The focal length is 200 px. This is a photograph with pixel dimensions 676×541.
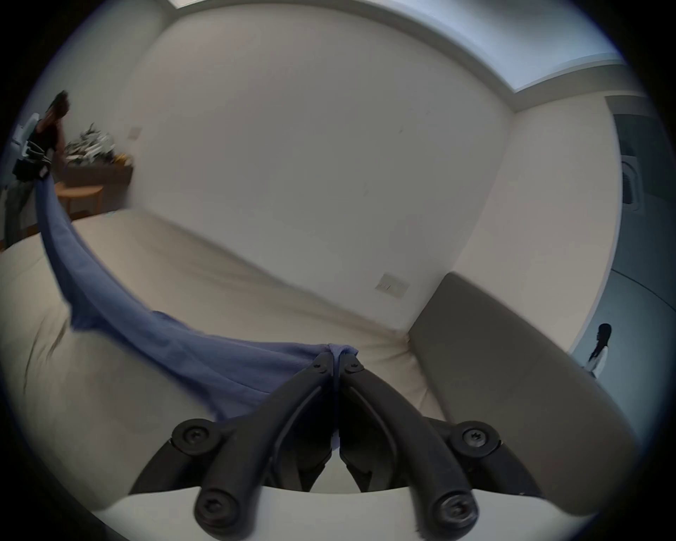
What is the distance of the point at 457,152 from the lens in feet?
2.874

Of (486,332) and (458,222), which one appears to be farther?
(458,222)

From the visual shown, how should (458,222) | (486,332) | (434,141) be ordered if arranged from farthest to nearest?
1. (458,222)
2. (434,141)
3. (486,332)

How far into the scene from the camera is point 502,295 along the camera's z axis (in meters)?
0.683

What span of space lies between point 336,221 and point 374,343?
2.114ft

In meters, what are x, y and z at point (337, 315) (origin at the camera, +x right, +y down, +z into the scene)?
(-0.002, 0.233, 1.029)

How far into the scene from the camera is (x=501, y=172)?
866mm

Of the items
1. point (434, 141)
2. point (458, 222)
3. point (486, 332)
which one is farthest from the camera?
point (458, 222)

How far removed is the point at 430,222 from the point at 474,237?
0.302 metres

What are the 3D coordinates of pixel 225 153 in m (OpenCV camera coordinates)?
(-0.610, -0.640, 0.854)

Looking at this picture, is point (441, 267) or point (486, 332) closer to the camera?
point (486, 332)

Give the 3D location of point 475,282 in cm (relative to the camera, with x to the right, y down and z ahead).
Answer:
(70.6, 5.9, 87.2)

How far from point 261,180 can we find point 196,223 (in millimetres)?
477

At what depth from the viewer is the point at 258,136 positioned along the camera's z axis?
840 mm

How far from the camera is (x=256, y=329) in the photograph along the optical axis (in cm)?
64.8

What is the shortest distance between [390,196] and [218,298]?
92.0 centimetres

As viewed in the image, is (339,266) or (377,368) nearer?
(377,368)

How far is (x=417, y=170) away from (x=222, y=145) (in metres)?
1.069

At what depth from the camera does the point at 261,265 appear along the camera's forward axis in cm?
105.1

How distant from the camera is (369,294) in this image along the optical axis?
1115 mm

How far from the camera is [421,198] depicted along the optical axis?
960mm

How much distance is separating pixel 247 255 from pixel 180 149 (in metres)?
0.828

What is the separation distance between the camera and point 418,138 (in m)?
0.861
